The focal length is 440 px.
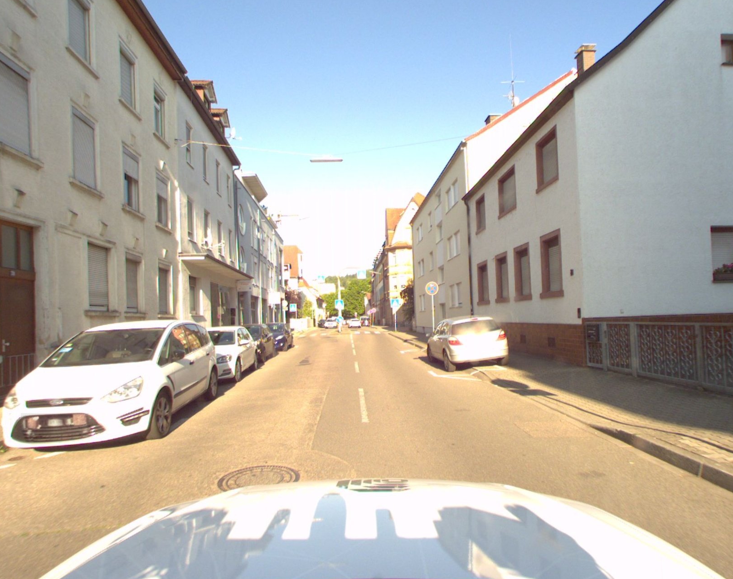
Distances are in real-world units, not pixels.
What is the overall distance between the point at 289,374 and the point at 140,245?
22.1 feet

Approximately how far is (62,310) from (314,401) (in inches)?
267

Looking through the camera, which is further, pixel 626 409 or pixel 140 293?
pixel 140 293

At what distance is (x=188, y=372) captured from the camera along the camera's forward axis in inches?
282

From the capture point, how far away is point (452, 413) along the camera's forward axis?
671 centimetres

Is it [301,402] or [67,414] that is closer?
[67,414]

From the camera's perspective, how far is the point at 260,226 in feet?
122

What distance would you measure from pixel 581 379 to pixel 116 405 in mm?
8876

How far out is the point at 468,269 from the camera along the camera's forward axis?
71.7ft

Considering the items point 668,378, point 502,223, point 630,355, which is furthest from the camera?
point 502,223

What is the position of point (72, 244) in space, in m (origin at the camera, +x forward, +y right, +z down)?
(10.88, -7.20, -1.07)

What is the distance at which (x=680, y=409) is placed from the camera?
6.35m

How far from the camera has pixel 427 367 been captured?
527 inches

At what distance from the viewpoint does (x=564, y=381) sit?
31.0 ft

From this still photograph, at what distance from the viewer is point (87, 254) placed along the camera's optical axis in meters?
11.6

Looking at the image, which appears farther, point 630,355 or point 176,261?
point 176,261

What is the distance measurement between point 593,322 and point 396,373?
5.11 m

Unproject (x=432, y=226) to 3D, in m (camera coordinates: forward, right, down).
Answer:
(30.49, 4.56, -4.26)

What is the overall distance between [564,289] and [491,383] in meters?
3.82

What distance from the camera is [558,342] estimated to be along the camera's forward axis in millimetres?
12193

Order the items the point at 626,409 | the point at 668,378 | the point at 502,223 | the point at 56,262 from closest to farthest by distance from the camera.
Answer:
the point at 626,409 → the point at 668,378 → the point at 56,262 → the point at 502,223

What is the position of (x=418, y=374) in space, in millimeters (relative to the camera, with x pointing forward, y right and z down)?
(11587, 1403, 2247)

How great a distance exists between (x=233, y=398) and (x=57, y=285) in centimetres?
514
